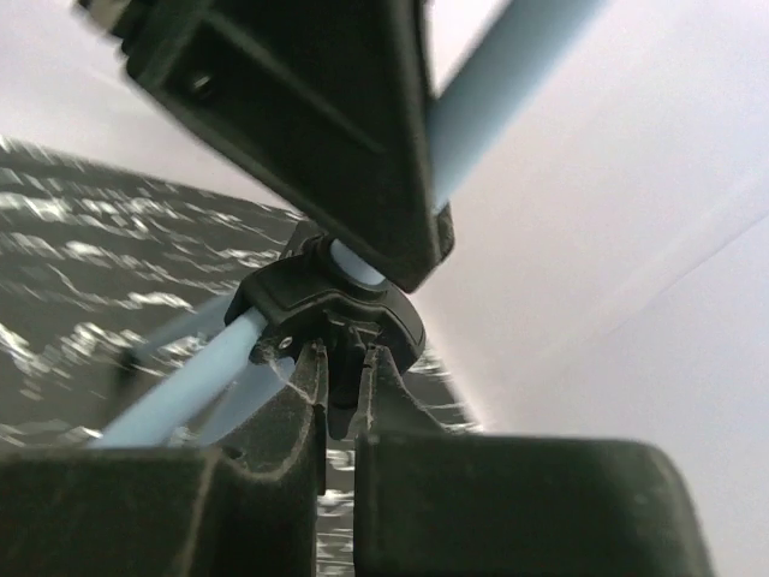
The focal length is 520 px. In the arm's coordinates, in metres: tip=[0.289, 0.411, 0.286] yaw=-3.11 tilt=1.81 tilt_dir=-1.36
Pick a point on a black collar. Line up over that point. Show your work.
Black collar: at (331, 301)
Going straight down, the gripper lands at: (350, 355)
Gap right in the image ≈ -0.014 m
Gap up in the image ≈ 0.004 m
Image right, in the arm's axes = (cos(yaw), sin(yaw)) = (cos(-3.11), sin(-3.11)) = (-1.000, -0.032)
Image up, in the arm's axes = (-sin(yaw), cos(yaw)) = (0.032, -1.000)
Move = gap right * image right + gap up * image up = -0.014 * (-1.000, -0.032) + 0.004 * (0.032, -1.000) = (0.014, -0.004) m
Target = tip + move = (0.289, 0.411) + (0.014, -0.004) = (0.303, 0.407) m
Length of the move = sqrt(0.014^2 + (-0.004)^2) = 0.015 m
Already lined up (within 0.02 m)? 0.015 < 0.02, so yes
